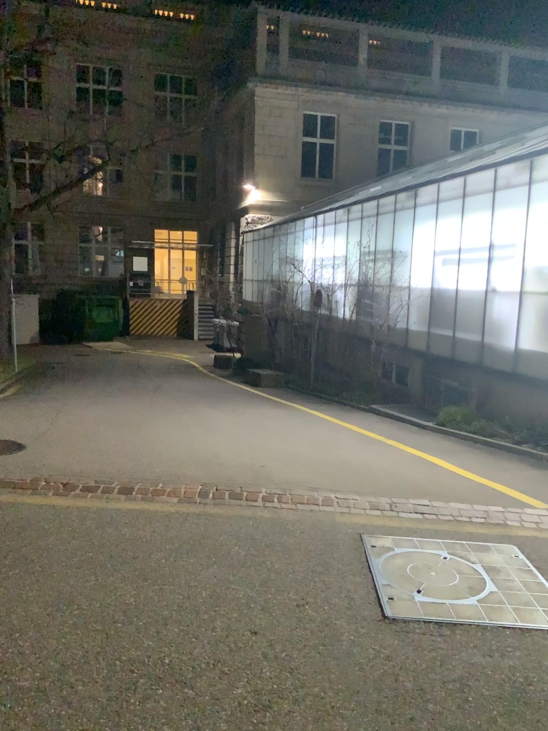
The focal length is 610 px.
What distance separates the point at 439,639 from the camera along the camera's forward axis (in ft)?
9.90

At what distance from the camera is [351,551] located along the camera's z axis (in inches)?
158

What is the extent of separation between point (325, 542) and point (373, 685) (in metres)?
1.49

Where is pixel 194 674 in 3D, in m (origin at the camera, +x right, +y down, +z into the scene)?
(-0.34, 1.38, 2.65)

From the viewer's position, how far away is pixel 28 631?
9.47 ft

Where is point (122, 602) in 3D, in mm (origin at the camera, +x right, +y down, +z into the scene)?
(-792, 1292, 3197)

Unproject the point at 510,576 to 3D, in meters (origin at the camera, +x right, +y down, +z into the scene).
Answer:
(1.47, 1.35, 3.73)

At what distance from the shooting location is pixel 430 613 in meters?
3.24

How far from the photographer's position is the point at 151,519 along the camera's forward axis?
432 centimetres

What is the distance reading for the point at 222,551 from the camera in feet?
12.8

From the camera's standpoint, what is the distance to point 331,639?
297 centimetres

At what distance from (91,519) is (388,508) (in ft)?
7.35

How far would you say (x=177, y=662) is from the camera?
2723 mm

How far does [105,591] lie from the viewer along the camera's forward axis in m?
3.30
